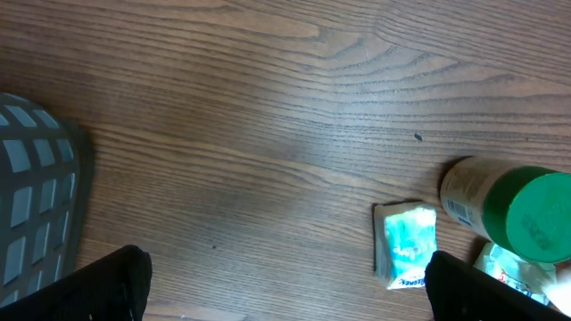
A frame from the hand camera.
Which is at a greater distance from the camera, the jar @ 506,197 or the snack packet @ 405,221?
snack packet
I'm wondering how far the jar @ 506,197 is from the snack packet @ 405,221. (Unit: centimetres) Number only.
7.6
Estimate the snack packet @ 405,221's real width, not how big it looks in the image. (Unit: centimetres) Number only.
5.1
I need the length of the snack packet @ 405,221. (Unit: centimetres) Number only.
7.5
